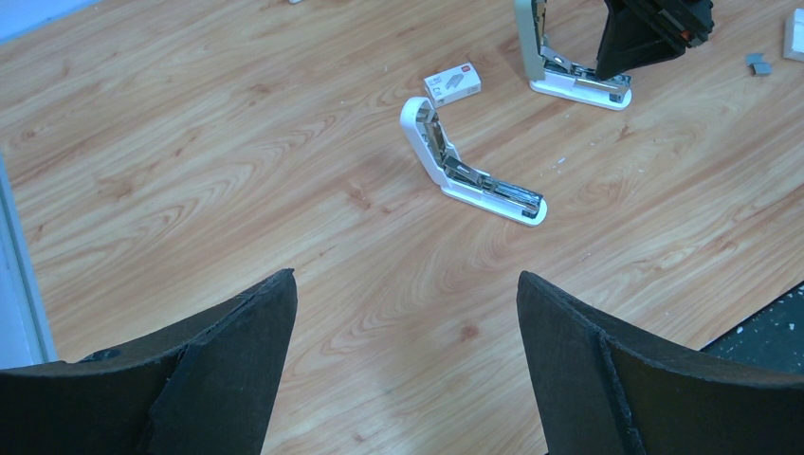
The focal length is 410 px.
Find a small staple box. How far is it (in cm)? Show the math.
Pixel: (453, 84)
Endpoints: (429, 93), (478, 75)
Size in the image = sqrt((478 - 429)^2 + (93 - 75)^2) = 52 px
Actual size: about 5.5 cm
Depth = focal length * actual size / size in the image = 410 * 5.5 / 52 = 43.4 cm
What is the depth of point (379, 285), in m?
0.388
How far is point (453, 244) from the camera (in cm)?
39.7
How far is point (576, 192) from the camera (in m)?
0.407
